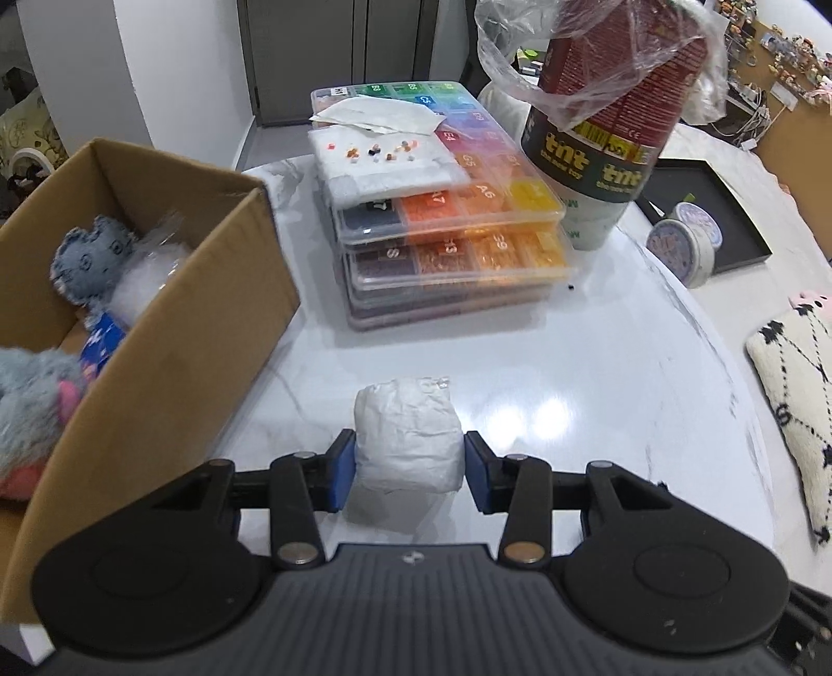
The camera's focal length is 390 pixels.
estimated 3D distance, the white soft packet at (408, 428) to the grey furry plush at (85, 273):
8.5 inches
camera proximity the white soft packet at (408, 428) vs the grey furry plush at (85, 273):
the white soft packet
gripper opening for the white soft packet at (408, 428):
1.5 inches
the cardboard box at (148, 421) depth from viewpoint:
4.4 inches
